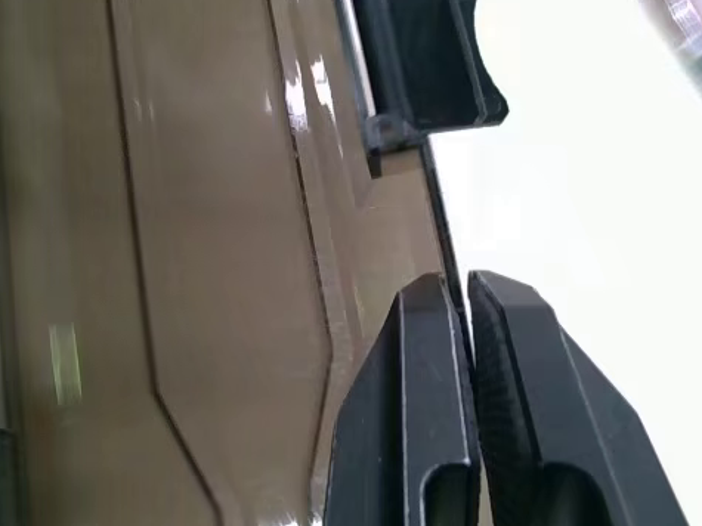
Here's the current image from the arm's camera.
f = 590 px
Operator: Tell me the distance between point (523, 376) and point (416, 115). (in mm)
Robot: 55
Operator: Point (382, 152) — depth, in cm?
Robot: 10.6
